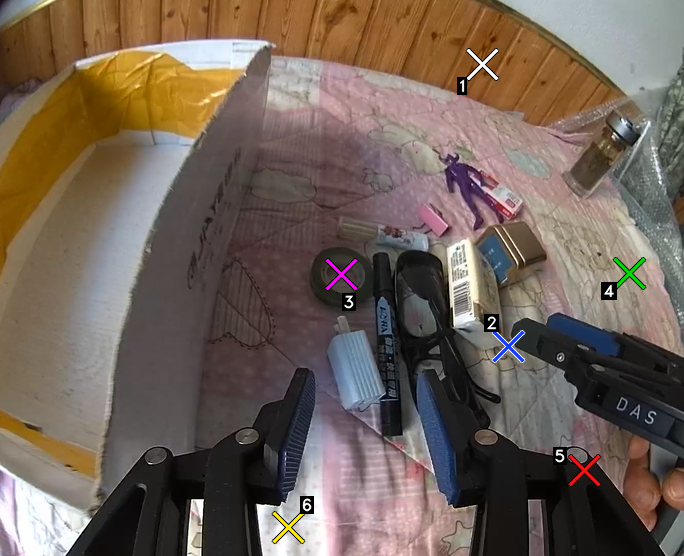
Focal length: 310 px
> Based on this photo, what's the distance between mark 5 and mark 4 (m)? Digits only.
0.505
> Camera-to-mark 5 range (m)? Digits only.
0.051
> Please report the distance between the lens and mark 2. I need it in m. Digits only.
0.235
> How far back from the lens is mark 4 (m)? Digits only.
0.349
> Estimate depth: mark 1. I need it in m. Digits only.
0.431
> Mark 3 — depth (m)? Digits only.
0.234
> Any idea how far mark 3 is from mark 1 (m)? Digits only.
0.504
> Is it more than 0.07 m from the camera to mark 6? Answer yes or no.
yes
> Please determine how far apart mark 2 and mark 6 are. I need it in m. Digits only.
0.219
